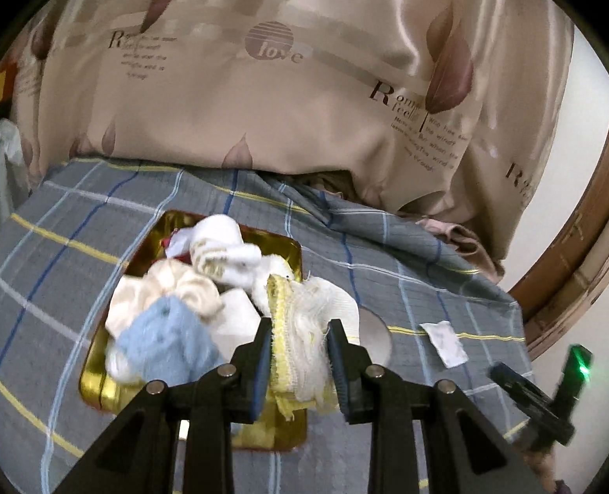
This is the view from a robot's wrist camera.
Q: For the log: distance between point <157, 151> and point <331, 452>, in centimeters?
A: Roughly 49.6 cm
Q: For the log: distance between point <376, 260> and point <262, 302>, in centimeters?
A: Roughly 24.1 cm
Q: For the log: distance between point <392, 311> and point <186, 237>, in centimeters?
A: Roughly 29.7 cm
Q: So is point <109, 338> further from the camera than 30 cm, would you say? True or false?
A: False
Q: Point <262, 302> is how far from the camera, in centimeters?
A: Roughly 22.5 cm
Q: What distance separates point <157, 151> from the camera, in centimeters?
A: Roughly 34.4 cm
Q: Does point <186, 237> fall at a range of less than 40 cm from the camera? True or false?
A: True
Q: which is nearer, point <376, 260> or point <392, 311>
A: Point <392, 311>
